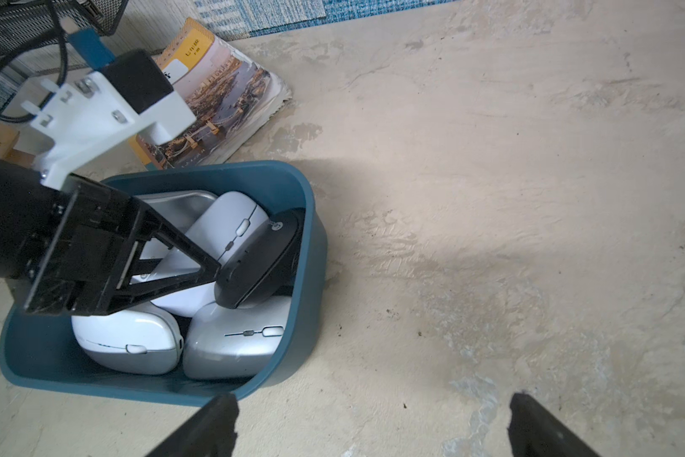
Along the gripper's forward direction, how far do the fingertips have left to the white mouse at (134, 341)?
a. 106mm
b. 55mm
a
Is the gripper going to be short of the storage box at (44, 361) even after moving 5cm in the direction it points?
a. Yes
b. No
a
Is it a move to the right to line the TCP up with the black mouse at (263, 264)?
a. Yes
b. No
b
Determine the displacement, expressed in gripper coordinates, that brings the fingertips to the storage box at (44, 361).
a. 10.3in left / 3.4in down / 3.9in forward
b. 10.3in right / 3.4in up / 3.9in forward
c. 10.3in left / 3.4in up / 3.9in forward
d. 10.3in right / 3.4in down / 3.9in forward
a
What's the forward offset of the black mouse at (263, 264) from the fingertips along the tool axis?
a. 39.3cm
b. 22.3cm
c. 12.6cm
c
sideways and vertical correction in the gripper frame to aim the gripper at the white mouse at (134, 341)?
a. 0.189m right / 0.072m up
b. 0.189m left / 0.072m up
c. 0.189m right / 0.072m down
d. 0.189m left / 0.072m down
d
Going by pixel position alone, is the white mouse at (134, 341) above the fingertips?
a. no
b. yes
b
